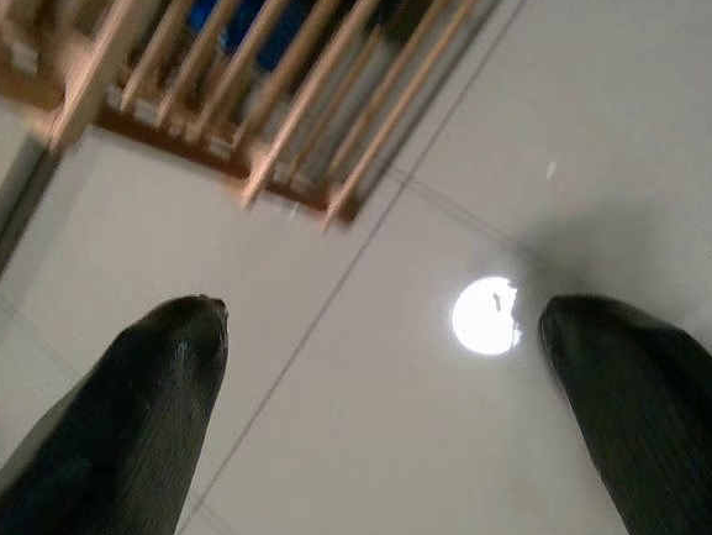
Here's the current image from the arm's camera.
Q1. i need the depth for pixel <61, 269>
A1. 94.6 cm

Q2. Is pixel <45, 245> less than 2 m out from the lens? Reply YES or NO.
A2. YES

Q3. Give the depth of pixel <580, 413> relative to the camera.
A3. 9.0 cm

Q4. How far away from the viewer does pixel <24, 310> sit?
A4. 100.5 cm

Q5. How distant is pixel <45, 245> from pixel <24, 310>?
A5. 14.8 cm

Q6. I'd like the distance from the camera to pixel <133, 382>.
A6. 6.6 cm

